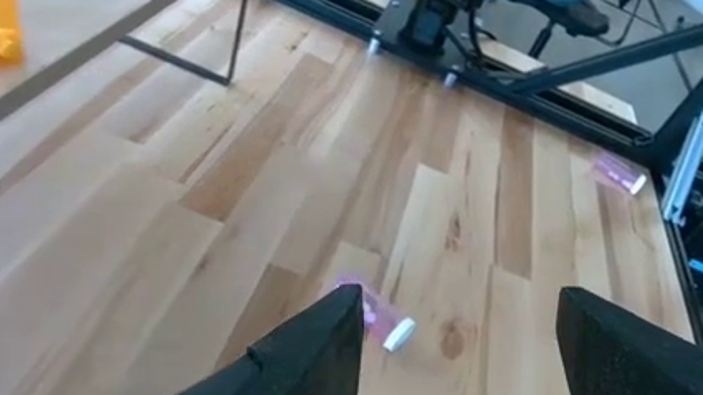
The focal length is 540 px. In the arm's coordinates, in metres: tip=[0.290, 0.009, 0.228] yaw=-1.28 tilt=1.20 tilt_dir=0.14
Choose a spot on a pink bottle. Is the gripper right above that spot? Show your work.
Pink bottle: pixel (391, 328)
Going straight down, the gripper lands: below the image
Gap right in the image ≈ 0.056 m
Gap up in the image ≈ 0.176 m
Image right, in the arm's axes = (cos(yaw), sin(yaw)) = (cos(-1.28), sin(-1.28)) = (0.287, -0.958)
Image up, in the arm's axes = (-sin(yaw), cos(yaw)) = (0.958, 0.287)
Move = gap right · image right + gap up · image up = 0.056 · (0.287, -0.958) + 0.176 · (0.958, 0.287) = (0.185, -0.003) m
Goal = tip + move = (0.290, 0.009) + (0.185, -0.003) = (0.475, 0.006) m
Length of the move = √(0.185² + (-0.003)²) = 0.185 m
Lined up (within 0.02 m)? 0.185 ≥ 0.02, so no
